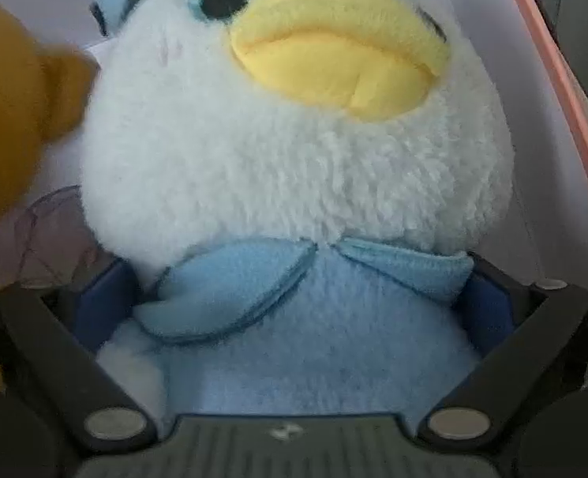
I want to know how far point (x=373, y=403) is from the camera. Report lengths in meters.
Around 0.097 m.
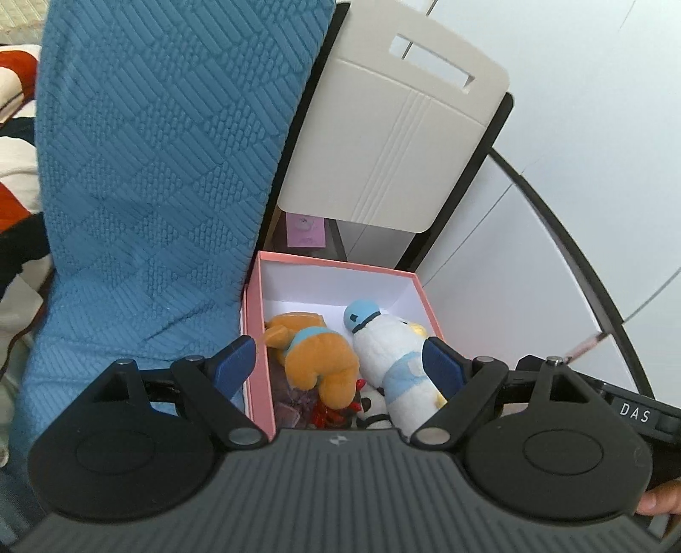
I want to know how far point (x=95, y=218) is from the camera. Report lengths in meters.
Around 0.355 m.
